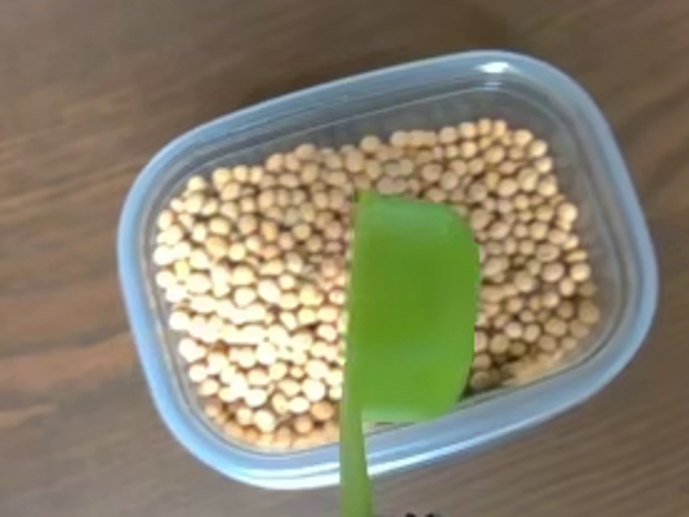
<question>Work out how far the beans at <243, 308> is from the camera's viewpoint. (in inches)</question>
<answer>about 10.2 in</answer>
<question>Please compute the straight-line distance between the beans at <243, 308> and point <203, 450>. (in inches)</question>
<answer>about 1.9 in</answer>
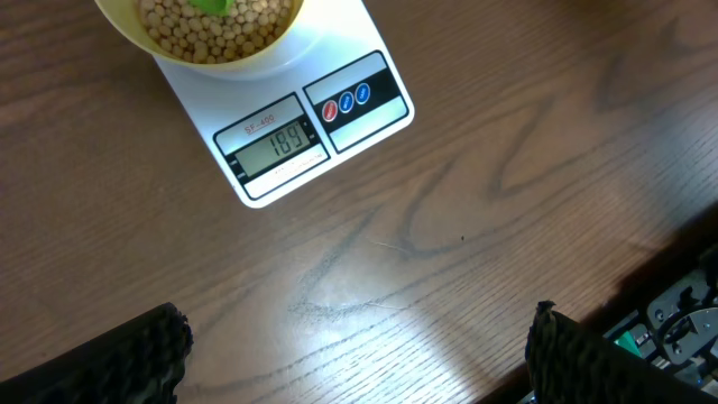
<question>Work out how far the display at <275, 140> is from the camera's viewpoint. (in inches)</question>
<answer>about 10.6 in</answer>
<question>Please compute the straight-line distance between the display at <275, 140> and the scale at <337, 124>. (in inches)</question>
<answer>about 1.9 in</answer>
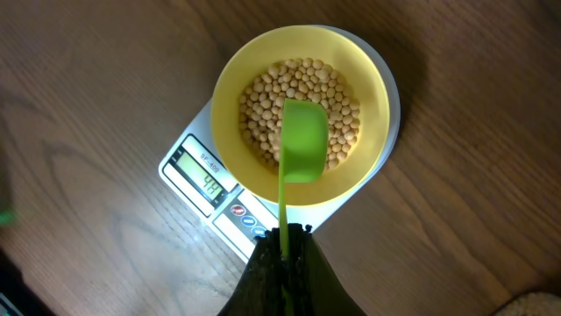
<question>Work out how far point <459, 288> is from the camera's viewpoint. (in inches)</question>
<answer>about 10.4 in</answer>
<question>Please compute the straight-line distance between point <239, 99> and point <528, 232>. (in inches)</question>
<answer>about 10.8 in</answer>
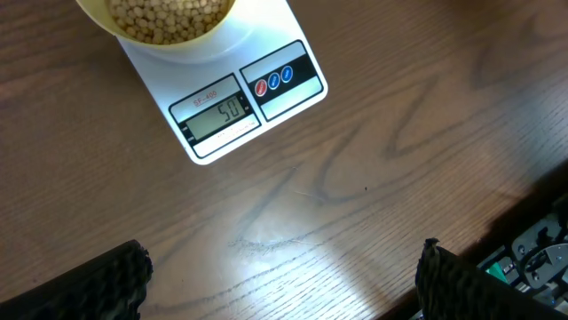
<question>Work out how far the display at <218, 113> is from the camera's viewpoint. (in inches)</question>
<answer>about 10.6 in</answer>
<question>Please compute the straight-line distance between point <298, 51> and the display at <218, 113>. (in inches)</question>
<answer>about 3.8 in</answer>
